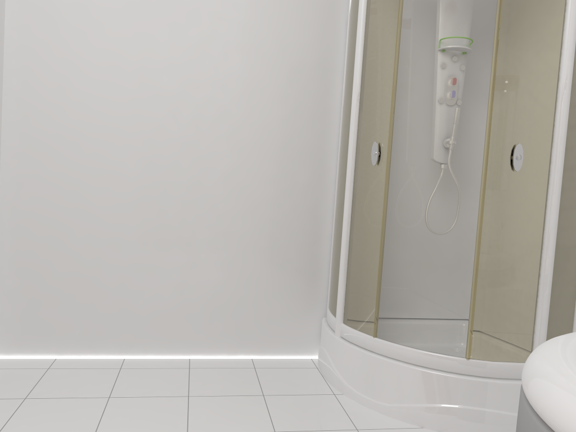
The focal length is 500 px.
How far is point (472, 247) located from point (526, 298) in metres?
0.93

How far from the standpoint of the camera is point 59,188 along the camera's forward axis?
2487mm

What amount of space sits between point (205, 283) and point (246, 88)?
1054mm

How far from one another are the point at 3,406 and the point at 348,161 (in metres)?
1.80

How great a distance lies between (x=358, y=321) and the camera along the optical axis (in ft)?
7.57

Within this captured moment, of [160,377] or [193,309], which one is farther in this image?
[193,309]

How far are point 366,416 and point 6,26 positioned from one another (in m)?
2.45

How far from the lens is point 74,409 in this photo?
201 cm

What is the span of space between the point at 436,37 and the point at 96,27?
173 centimetres

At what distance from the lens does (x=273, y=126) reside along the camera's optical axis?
8.72ft

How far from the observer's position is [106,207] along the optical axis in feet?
8.31

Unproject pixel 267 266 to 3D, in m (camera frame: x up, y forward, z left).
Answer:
(-0.28, 2.71, 0.11)

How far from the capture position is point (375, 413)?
2.15 m

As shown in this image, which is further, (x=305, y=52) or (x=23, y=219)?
(x=305, y=52)

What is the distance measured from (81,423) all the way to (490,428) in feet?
5.21

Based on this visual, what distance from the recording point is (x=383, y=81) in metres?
2.20

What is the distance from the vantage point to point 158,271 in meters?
2.60

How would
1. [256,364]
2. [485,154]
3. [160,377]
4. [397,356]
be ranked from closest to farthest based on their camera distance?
[485,154] → [397,356] → [160,377] → [256,364]

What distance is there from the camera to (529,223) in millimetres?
1970

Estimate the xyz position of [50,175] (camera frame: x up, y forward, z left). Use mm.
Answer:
(202, 2474, 1179)

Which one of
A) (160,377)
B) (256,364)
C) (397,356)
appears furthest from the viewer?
(256,364)

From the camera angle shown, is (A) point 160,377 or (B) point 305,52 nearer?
(A) point 160,377

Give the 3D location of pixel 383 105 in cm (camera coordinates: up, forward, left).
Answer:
(49, 220, -42)
